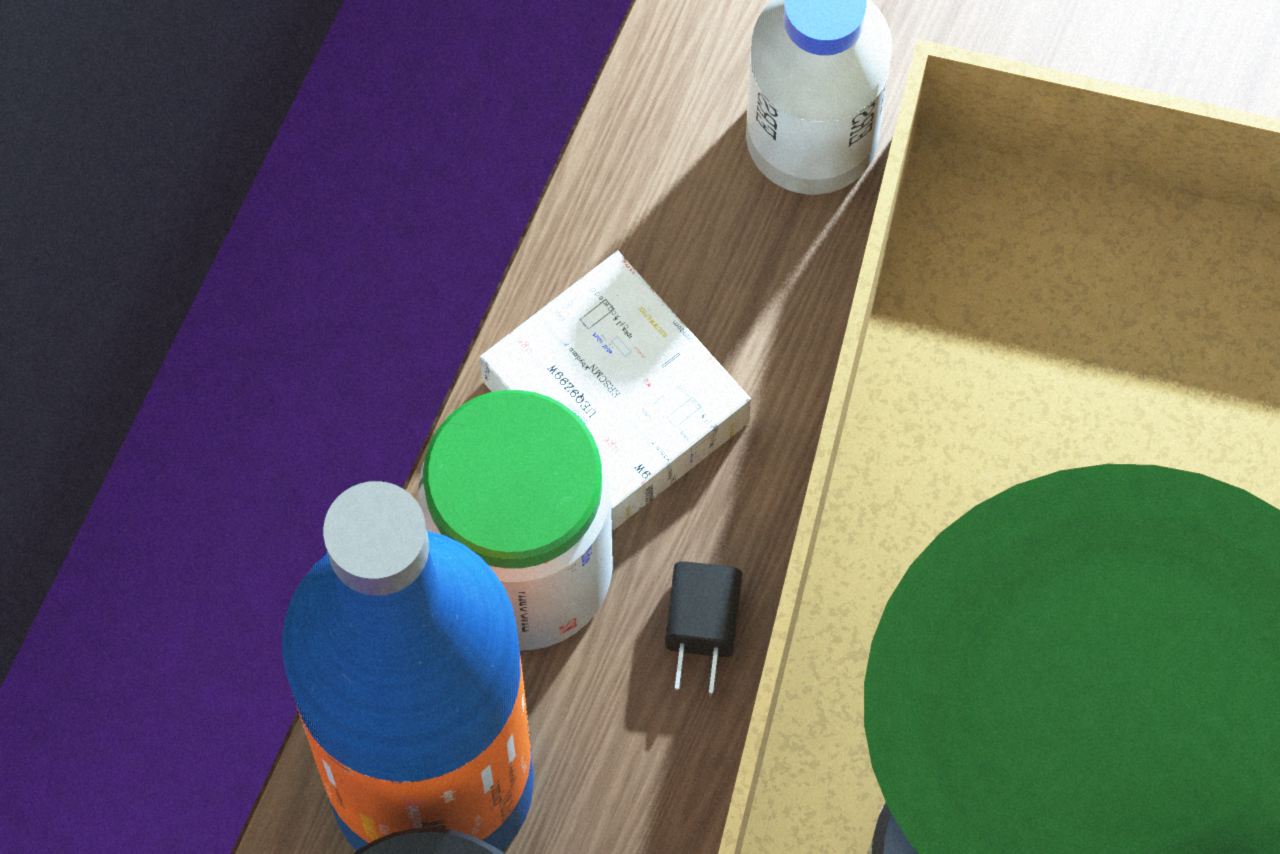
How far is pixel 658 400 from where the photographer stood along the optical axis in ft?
4.495

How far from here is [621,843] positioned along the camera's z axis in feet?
4.404

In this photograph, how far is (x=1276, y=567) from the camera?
48.89 inches

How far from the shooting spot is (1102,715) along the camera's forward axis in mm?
1276

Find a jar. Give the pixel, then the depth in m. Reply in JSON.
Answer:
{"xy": [525, 506], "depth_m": 1.268}

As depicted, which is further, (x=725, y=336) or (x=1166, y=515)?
(x=725, y=336)

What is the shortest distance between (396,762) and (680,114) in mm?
367

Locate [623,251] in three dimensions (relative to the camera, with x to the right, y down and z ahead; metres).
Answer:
(-0.006, -0.068, 1.421)

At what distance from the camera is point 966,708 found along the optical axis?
1.280m

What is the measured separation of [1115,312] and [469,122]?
924 millimetres

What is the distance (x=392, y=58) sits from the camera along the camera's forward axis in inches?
90.12

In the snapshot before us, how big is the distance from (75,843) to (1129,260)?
0.927 metres

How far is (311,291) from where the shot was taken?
223.6cm

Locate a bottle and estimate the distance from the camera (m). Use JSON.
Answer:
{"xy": [816, 92], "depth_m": 1.349}

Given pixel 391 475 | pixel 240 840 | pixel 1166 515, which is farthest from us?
pixel 391 475

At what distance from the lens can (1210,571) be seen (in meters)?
1.252

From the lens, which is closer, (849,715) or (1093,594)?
(1093,594)

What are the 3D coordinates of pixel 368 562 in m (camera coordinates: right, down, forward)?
(-0.079, 0.040, 1.063)

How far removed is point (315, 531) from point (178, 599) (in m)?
0.091
